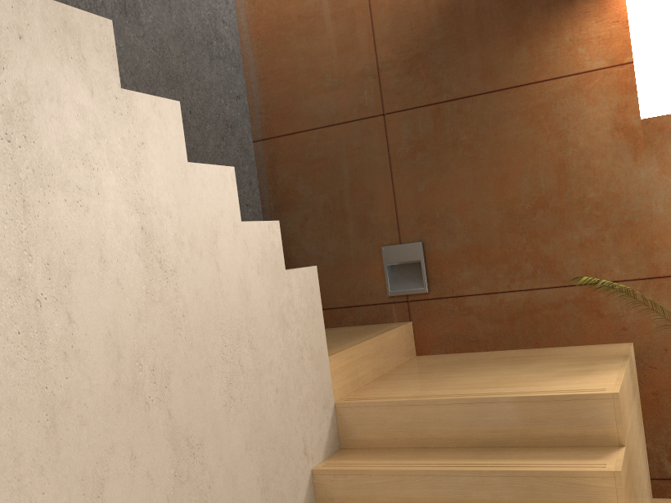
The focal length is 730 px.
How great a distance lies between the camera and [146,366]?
1882 mm

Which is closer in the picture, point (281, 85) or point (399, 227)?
point (399, 227)

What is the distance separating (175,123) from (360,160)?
1794 millimetres

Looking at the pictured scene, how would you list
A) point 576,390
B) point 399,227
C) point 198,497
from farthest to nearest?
1. point 399,227
2. point 576,390
3. point 198,497

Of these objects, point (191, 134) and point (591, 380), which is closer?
point (591, 380)

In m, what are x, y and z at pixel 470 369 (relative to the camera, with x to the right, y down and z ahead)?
(0.59, 0.52, 3.16)

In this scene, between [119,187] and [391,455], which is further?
[391,455]

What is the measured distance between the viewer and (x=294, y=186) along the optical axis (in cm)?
398

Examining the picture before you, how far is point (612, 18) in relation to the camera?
326 cm

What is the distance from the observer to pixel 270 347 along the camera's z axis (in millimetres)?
2446

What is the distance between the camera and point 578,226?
3.36 m

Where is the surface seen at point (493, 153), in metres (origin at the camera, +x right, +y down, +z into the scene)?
(0.77, -0.48, 3.51)

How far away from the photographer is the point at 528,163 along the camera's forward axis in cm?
345

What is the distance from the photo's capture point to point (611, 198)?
10.8 ft

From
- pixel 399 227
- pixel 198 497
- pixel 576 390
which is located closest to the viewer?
pixel 198 497

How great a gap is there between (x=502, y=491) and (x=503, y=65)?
205cm

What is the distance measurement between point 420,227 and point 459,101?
25.7 inches

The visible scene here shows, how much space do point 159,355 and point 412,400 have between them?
43.3 inches

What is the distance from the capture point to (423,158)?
12.0 feet

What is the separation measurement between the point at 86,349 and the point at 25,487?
330mm

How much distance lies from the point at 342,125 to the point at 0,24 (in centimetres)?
238

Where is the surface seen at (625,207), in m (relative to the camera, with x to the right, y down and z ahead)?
(1.32, -0.20, 3.27)

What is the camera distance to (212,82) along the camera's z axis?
3778mm
